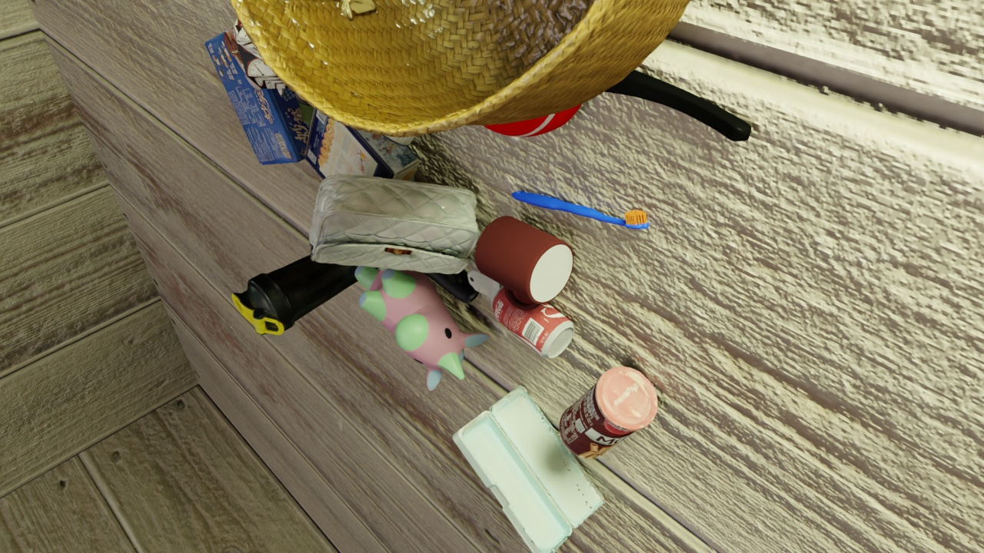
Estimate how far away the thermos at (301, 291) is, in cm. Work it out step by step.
Edges: (257, 333), (354, 267)
Physical size parallel to the image plane ≈ 18.5 cm
Apparent size = √((354 − 257)² + (333 − 267)²) = 117 px
Focal length ≈ 710 px
Distance = focal length × physical size / apparent size = 710 × 18.5 / 117 = 112.3 cm
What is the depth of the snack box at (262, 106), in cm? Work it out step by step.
Edges: (229, 33), (290, 163)
Physical size parallel to the image plane ≈ 21.9 cm
Apparent size = √((290 − 229)² + (163 − 33)²) = 144 px
Distance = focal length × physical size / apparent size = 710 × 21.9 / 144 = 108.0 cm
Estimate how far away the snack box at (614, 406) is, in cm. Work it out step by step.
Edges: (571, 452), (647, 378)
Physical size parallel to the image plane ≈ 12.0 cm
Apparent size = √((647 − 571)² + (452 − 378)²) = 106 px
Distance = focal length × physical size / apparent size = 710 × 12.0 / 106 = 80.4 cm
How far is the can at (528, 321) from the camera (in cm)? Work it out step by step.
Edges: (498, 292), (567, 346)
Physical size parallel to the image plane ≈ 10.5 cm
Apparent size = √((567 − 498)² + (346 − 292)²) = 88 px
Distance = focal length × physical size / apparent size = 710 × 10.5 / 88 = 84.7 cm
